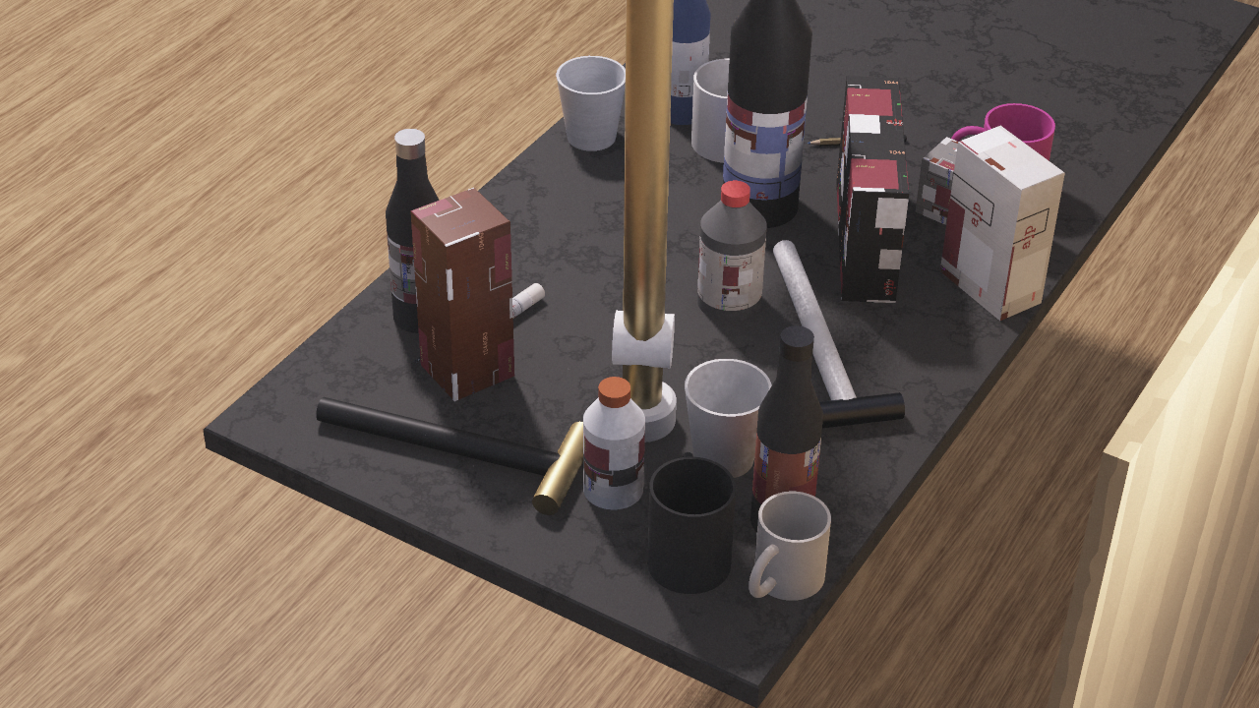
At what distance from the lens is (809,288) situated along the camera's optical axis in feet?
7.394

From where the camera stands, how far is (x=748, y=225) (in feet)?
7.153

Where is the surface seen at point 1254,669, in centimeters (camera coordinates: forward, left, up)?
(277.3, -82.8, -41.8)

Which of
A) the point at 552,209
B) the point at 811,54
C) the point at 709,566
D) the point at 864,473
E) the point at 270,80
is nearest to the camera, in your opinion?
the point at 709,566

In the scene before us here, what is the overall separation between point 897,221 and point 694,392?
319mm

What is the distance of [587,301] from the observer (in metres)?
2.269

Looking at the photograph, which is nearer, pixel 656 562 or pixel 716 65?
pixel 656 562

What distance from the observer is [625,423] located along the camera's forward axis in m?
1.965

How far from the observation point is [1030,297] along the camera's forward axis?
2.258 metres

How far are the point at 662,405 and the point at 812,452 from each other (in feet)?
0.698

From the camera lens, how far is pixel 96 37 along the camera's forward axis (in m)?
3.924

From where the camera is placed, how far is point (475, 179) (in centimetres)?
359.4

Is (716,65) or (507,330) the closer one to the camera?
(507,330)

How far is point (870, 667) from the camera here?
9.075 feet

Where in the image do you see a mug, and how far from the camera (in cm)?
(690,539), 189.5 cm

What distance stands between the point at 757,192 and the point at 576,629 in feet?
2.475

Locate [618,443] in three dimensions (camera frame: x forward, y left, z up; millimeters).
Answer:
(1969, 11, -85)

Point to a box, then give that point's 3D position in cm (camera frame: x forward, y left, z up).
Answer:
(463, 292), at (206.0, 16.3, 6.1)

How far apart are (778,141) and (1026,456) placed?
969mm
